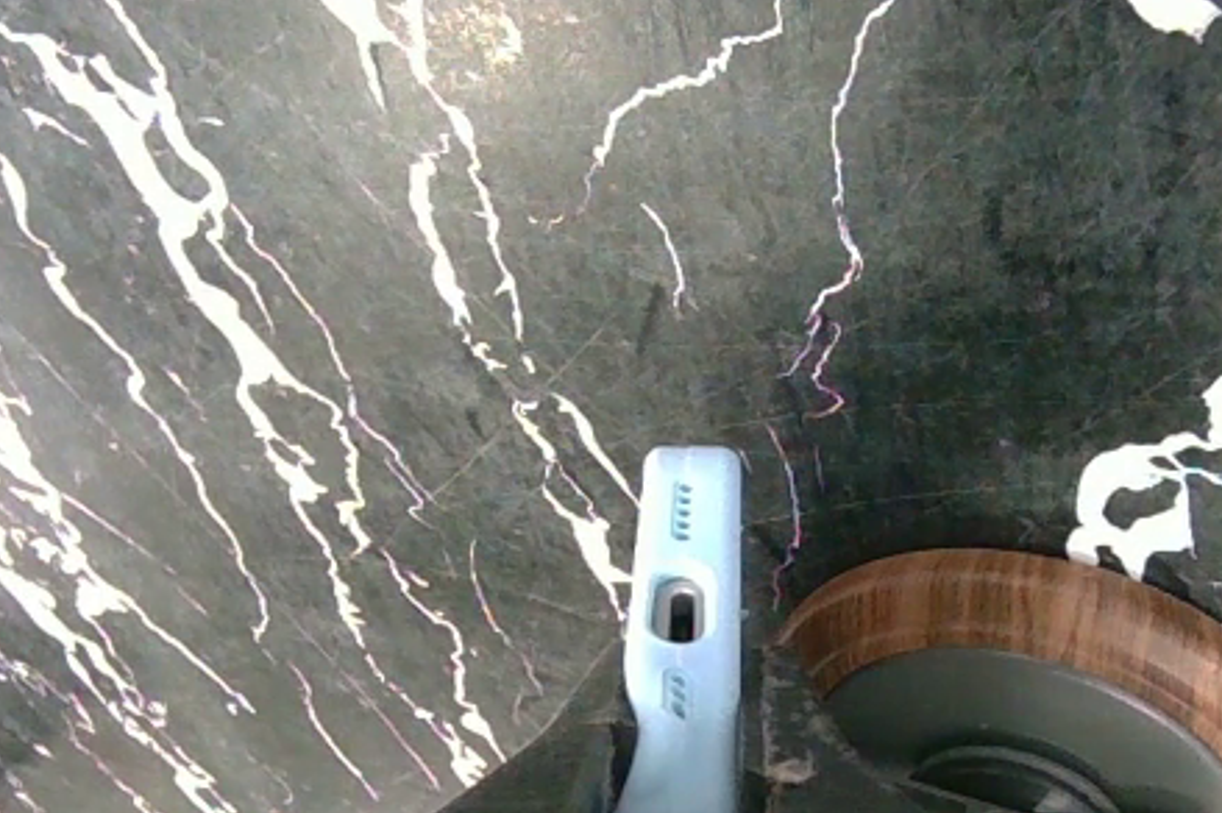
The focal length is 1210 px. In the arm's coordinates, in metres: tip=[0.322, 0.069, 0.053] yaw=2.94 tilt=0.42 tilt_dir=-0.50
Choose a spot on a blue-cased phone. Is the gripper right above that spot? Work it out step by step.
Blue-cased phone: at (686, 558)
Where the gripper would land: (819, 470)
Gap right in the image ≈ 0.000 m
Gap up in the image ≈ 0.021 m (as if seen from straight overhead; perspective puts the point's pixel below the landing spot)
Image right, in the arm's axes = (cos(yaw), sin(yaw)) = (cos(2.94), sin(2.94)) = (-0.980, 0.200)
Image up, in the arm's axes = (-sin(yaw), cos(yaw)) = (-0.200, -0.980)
Move = gap right × image right + gap up × image up = 0.000 × (-0.980, 0.200) + 0.021 × (-0.200, -0.980) = (-0.004, -0.021) m
New position = tip + move = (0.322, 0.069) + (-0.004, -0.021) = (0.318, 0.048) m
Length of the move = √((-0.004)² + (-0.021)²) = 0.021 m
Lined up (within 0.02 m)? 0.021 ≥ 0.02, so no
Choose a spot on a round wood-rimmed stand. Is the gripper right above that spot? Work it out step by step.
Round wood-rimmed stand: at (1100, 647)
Where the gripper would land: (819, 470)
Gap right in the image ≈ 0.044 m
Gap up in the image ≈ -0.011 m
Image right, in the arm's axes = (cos(yaw), sin(yaw)) = (cos(2.94), sin(2.94)) = (-0.980, 0.200)
Image up, in the arm's axes = (-sin(yaw), cos(yaw)) = (-0.200, -0.980)
Move = gap right × image right + gap up × image up = 0.044 × (-0.980, 0.200) + (-0.011) × (-0.200, -0.980) = (-0.041, 0.020) m
New position = tip + move = (0.322, 0.069) + (-0.041, 0.020) = (0.281, 0.089) m
Length of the move = √((-0.041)² + 0.020²) = 0.046 m
Lined up (within 0.02 m)? 0.046 ≥ 0.02, so no
